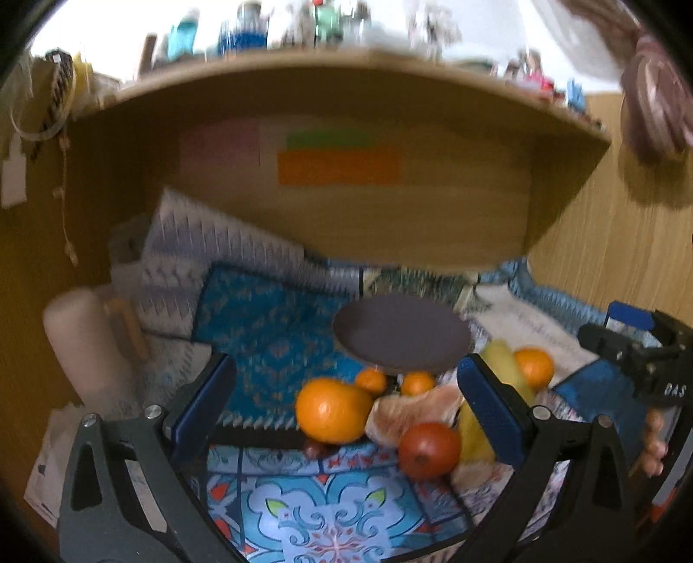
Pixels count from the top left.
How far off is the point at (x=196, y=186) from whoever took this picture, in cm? 38.5 centimetres
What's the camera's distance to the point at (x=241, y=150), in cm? 37.5 centimetres
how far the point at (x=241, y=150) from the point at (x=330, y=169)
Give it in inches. 6.1 inches
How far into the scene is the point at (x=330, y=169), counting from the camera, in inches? 16.2 inches
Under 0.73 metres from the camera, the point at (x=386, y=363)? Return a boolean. true
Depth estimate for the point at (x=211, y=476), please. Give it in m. 0.151 metres
